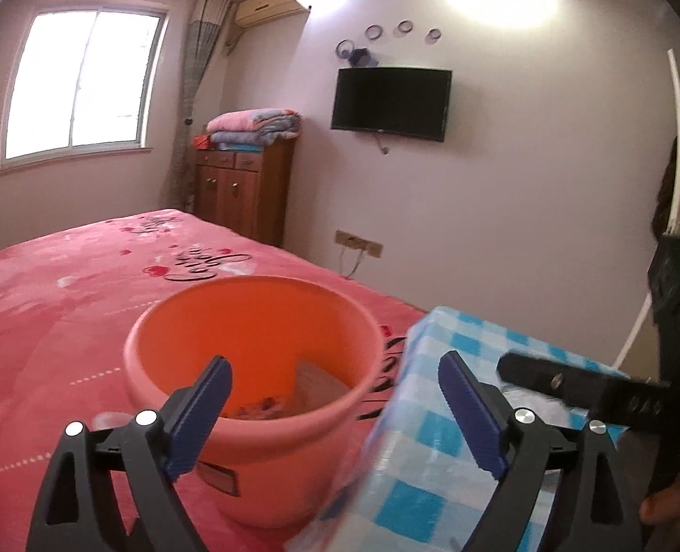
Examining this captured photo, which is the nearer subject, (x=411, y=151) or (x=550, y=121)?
(x=550, y=121)

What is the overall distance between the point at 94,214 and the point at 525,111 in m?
3.070

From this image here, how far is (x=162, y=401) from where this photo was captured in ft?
0.427

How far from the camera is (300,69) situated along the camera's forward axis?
1733 millimetres

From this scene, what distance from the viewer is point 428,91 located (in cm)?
125.3

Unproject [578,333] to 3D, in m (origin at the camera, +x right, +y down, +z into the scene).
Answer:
(1.351, 0.318, 1.189)

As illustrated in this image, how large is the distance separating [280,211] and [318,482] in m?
2.032

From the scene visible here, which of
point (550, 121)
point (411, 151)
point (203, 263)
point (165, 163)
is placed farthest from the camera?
point (165, 163)

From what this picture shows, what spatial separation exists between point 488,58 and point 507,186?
2.463ft

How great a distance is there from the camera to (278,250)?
102.7 cm

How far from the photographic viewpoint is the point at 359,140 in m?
1.659

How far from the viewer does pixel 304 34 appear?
1.620 meters

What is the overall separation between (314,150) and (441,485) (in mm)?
1983

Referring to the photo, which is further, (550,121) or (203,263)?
(550,121)

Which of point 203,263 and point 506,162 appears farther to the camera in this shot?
point 506,162

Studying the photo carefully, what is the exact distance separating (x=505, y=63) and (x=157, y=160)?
271.7 centimetres

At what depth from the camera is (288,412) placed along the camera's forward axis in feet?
1.063

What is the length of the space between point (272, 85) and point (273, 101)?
0.518 feet

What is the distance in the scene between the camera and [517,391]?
311 millimetres

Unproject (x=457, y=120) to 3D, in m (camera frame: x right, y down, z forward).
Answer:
(0.638, -0.841, 1.307)

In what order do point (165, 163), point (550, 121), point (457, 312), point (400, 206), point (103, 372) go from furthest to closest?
point (165, 163), point (400, 206), point (550, 121), point (457, 312), point (103, 372)

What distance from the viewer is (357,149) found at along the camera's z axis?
1.688 metres

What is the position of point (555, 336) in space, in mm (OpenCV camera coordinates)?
(1228, 340, 1276)
